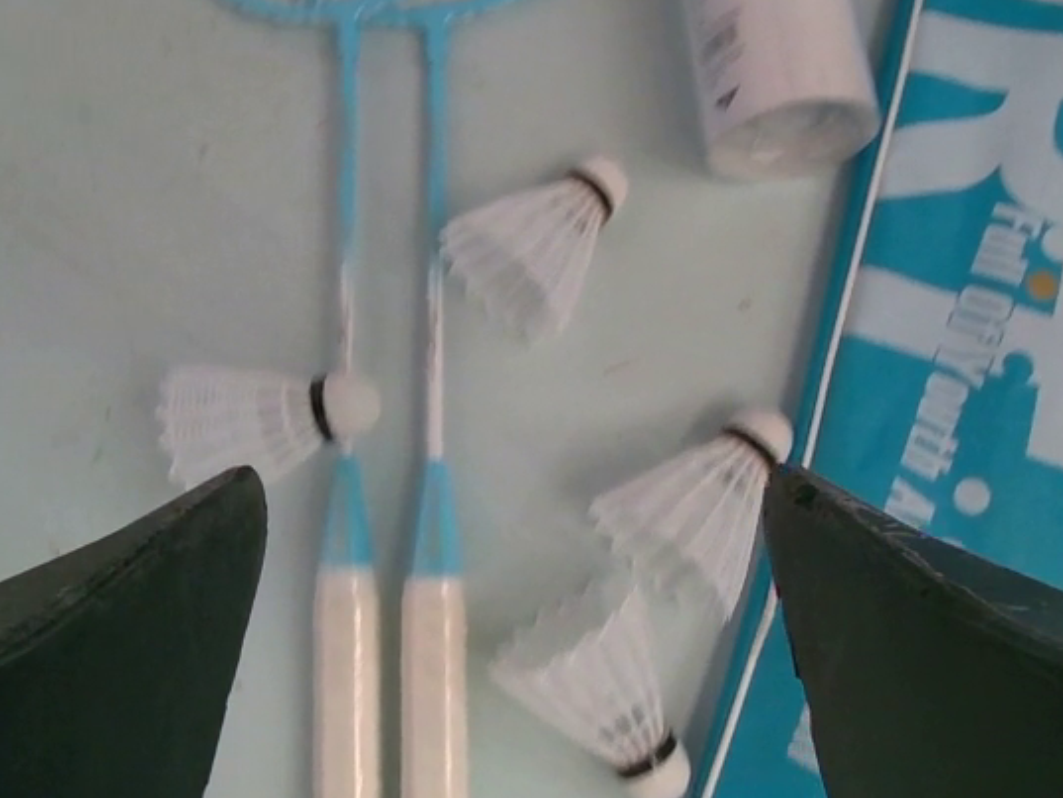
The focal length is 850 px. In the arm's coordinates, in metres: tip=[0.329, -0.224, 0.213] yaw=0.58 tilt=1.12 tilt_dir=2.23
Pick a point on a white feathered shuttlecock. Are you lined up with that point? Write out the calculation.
White feathered shuttlecock: at (248, 418)
Where the gripper would land, going straight down: (600, 538)
Offset right in the picture ≈ -0.131 m
Offset up in the picture ≈ 0.045 m
Picture right, in the arm's axes = (cos(yaw), sin(yaw)) = (cos(0.58), sin(0.58)) = (0.836, 0.548)
Picture up, in the arm's axes = (-sin(yaw), cos(yaw)) = (-0.548, 0.836)
Move = offset right × picture right + offset up × picture up = -0.131 × (0.836, 0.548) + 0.045 × (-0.548, 0.836) = (-0.134, -0.034) m
Goal = tip + move = (0.329, -0.224) + (-0.134, -0.034) = (0.195, -0.258) m
Distance to move = √((-0.134)² + (-0.034)²) = 0.138 m
Lined up (within 0.02 m)? 0.138 ≥ 0.02, so no
